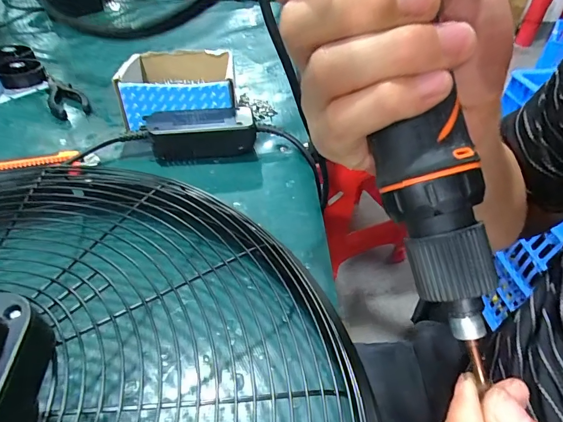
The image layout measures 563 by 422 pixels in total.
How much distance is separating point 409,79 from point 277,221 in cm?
24.4

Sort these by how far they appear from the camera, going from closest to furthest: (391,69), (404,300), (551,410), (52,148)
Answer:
(391,69) → (551,410) → (52,148) → (404,300)

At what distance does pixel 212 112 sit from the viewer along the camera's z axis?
1.422ft

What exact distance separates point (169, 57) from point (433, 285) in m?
0.474

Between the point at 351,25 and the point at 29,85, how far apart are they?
1.974ft

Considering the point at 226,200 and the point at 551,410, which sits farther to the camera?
the point at 226,200

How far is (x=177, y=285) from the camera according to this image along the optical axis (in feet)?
0.988

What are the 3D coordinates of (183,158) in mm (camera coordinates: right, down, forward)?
(-111, -59, 419)

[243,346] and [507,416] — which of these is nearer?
[507,416]

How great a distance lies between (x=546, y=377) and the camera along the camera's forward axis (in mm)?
263

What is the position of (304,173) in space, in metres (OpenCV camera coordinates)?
(0.026, -0.042, 0.414)

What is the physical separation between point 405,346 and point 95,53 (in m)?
0.727

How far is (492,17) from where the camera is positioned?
152 mm

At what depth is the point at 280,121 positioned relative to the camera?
1.621ft

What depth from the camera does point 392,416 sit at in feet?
1.244

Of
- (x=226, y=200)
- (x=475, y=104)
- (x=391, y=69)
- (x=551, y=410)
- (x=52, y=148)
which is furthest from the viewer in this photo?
(x=52, y=148)

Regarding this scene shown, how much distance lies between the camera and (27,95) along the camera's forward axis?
1.774 ft

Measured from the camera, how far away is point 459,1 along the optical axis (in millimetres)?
152

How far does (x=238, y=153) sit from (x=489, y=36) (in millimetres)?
305

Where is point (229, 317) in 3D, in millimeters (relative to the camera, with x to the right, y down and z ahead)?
(-41, 83, 290)

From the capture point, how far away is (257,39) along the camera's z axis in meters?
0.744

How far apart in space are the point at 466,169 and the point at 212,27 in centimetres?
82.2

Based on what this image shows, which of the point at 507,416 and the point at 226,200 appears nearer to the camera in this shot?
the point at 507,416
